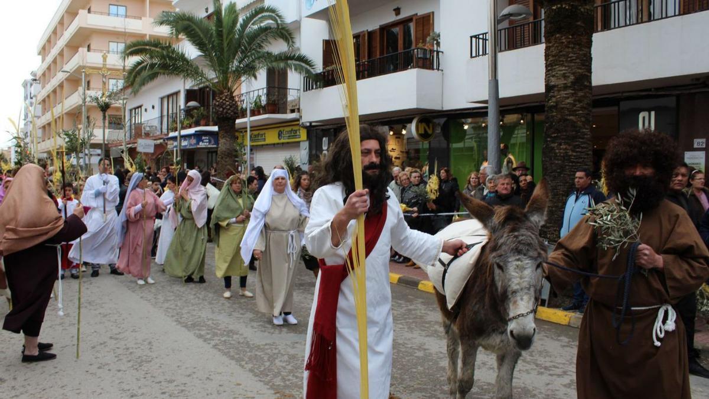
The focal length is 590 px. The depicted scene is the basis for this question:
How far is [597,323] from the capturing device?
3.30 meters

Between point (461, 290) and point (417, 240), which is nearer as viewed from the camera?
point (417, 240)

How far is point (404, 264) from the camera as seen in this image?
39.5 ft

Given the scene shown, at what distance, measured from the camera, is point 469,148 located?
17203 millimetres

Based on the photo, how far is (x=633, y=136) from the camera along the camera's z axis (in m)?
3.32

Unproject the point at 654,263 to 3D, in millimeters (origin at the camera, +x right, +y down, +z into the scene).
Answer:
(1547, 328, 3025)

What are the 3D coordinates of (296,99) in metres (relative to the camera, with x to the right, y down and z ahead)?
(-2.37, -4.09, 23.95)

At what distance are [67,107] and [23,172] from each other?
48107 mm

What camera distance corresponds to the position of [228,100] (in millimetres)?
21344

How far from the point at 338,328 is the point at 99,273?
9.22m

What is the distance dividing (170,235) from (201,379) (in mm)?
6491

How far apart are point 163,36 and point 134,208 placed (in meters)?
42.9

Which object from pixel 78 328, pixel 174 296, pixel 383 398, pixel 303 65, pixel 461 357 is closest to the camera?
pixel 383 398

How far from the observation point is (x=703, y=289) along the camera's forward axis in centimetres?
551

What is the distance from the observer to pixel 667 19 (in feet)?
36.8

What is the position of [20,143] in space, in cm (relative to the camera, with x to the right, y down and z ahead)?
(-436, -73, 766)

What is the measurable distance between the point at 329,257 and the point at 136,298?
6558 millimetres

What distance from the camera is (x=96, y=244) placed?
1059cm

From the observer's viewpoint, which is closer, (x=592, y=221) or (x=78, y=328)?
(x=592, y=221)

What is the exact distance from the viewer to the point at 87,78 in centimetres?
4669

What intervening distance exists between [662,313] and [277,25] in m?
19.5

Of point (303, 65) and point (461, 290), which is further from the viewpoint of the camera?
point (303, 65)

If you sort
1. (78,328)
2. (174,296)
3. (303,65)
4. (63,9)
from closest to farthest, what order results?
(78,328), (174,296), (303,65), (63,9)
